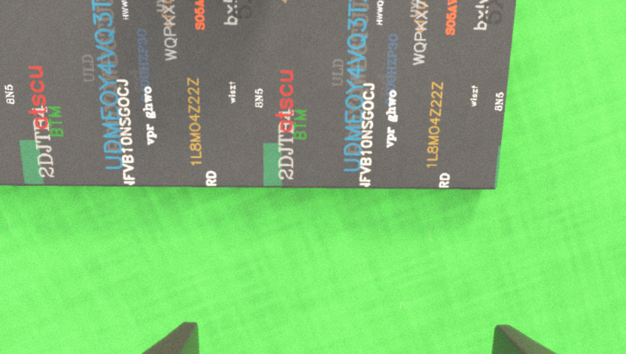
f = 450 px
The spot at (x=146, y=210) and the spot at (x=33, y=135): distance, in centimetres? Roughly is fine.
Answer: 5 cm
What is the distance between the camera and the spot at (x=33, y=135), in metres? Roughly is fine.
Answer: 0.16 m
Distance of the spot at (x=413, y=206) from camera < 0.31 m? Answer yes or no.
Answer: yes
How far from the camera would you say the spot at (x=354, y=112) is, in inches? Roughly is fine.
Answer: 6 in
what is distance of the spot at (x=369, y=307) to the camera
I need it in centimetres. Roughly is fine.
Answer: 19 cm
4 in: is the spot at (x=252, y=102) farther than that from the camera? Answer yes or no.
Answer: yes
